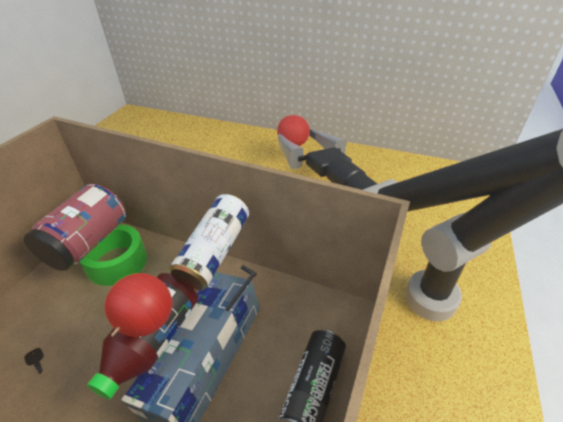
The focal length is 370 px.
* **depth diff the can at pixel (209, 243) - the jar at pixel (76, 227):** -107 millimeters
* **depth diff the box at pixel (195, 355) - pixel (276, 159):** -466 millimeters
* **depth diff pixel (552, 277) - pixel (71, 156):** 791 millimeters
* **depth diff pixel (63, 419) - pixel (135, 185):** -178 millimeters
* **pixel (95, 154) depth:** 657 millimeters
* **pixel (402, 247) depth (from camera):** 705 millimeters
